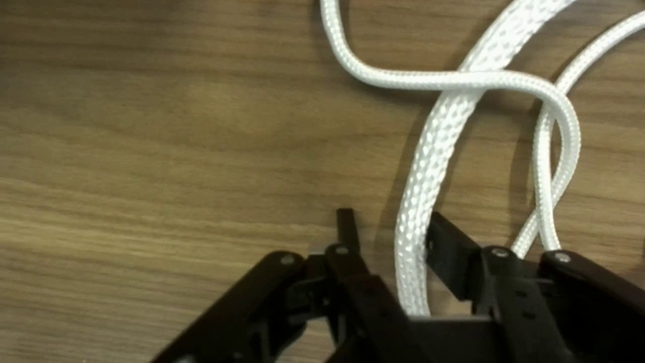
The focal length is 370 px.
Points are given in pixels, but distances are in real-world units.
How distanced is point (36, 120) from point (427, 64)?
172 mm

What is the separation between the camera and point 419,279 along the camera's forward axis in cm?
16.1

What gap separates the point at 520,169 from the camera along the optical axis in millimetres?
159

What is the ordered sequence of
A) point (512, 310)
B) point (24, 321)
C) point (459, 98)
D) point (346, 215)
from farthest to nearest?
point (24, 321) → point (346, 215) → point (459, 98) → point (512, 310)

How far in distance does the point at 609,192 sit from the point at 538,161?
3.9 cm

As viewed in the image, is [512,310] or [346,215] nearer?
[512,310]

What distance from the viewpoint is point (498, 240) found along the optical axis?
0.557ft

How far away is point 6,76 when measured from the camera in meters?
0.16

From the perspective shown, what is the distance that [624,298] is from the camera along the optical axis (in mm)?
100

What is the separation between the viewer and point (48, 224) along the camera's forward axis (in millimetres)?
181

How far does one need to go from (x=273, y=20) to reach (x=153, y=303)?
152 mm

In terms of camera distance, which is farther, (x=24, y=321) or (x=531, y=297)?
(x=24, y=321)

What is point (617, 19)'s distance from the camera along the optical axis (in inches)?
5.46

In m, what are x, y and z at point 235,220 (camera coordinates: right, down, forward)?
(-0.042, 0.017, 0.175)

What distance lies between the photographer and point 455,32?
0.14 m

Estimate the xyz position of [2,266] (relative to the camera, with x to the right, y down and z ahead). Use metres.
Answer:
(-0.166, 0.043, 0.191)

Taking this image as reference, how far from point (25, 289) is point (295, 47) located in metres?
0.19

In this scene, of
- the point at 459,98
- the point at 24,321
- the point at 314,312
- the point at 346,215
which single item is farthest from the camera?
the point at 24,321

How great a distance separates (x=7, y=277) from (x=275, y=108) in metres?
0.17

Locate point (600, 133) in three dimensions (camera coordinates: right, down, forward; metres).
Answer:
(0.114, -0.021, 0.152)

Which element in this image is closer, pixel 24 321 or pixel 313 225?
pixel 313 225

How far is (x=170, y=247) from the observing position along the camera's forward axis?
181 millimetres
